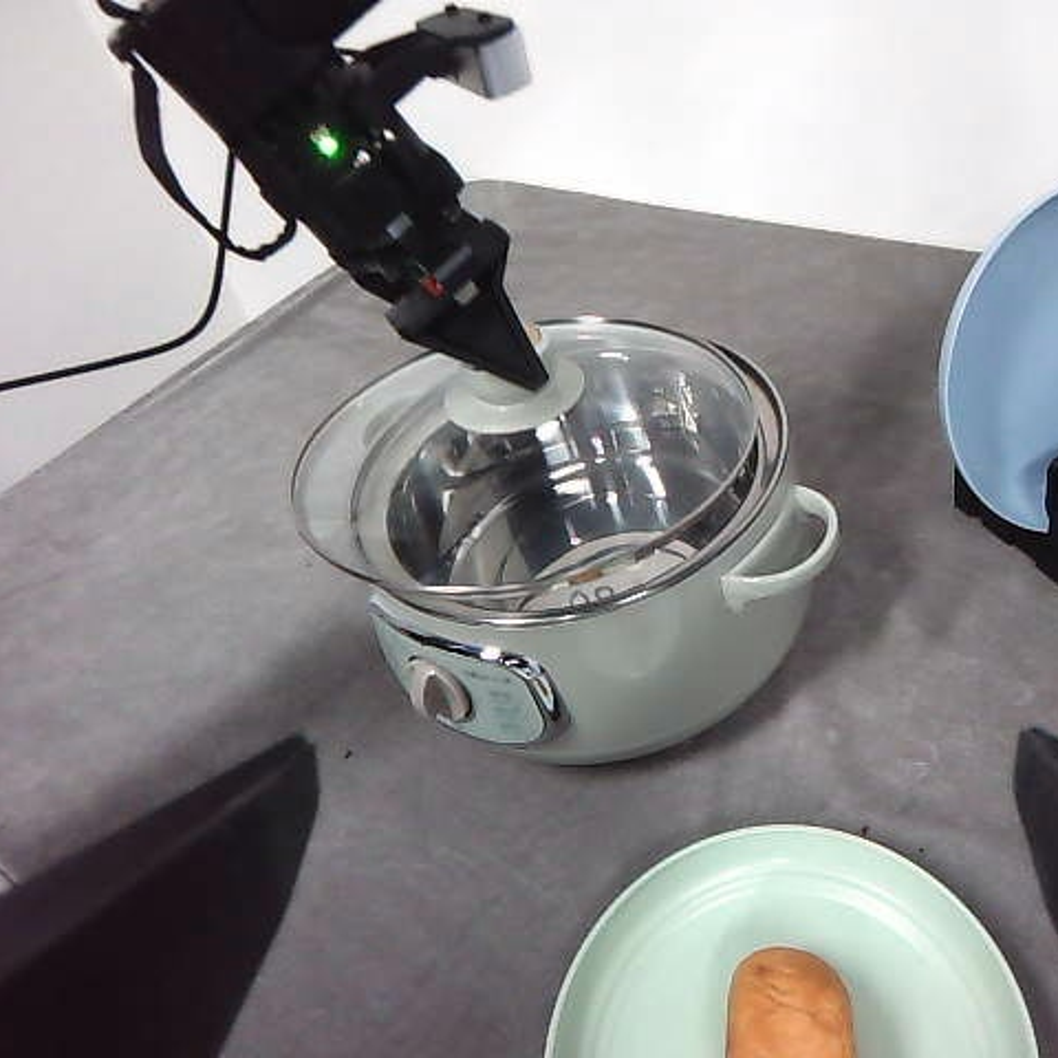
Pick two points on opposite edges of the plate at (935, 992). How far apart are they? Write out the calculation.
Physical span ~ 17.8 cm
Opposite edges: (587, 941), (990, 941)
Apparent span = 990 - 587 = 403 px
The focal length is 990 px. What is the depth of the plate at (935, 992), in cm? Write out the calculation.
Depth = focal length * physical span / apparent span = 990 * 17.8 / 403 = 43.7 cm
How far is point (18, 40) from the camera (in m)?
1.245
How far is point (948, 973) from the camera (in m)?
0.435
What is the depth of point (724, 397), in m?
0.572
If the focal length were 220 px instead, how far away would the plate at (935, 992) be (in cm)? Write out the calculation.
Depth = focal length * physical span / apparent span = 220 * 17.8 / 403 = 9.7 cm
